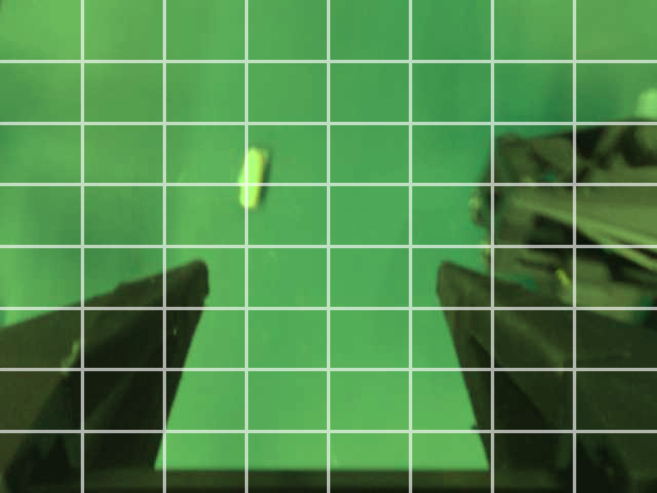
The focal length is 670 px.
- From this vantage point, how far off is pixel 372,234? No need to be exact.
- Approximately 0.32 m.
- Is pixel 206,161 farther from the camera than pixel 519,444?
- Yes.
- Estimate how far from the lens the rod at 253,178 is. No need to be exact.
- Approximately 0.31 m.
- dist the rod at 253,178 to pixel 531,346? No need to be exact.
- Approximately 0.22 m.
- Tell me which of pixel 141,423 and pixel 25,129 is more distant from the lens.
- Pixel 25,129.
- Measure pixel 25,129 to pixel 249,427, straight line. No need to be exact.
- Approximately 0.18 m.
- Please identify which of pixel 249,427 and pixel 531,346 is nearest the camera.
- Pixel 531,346.
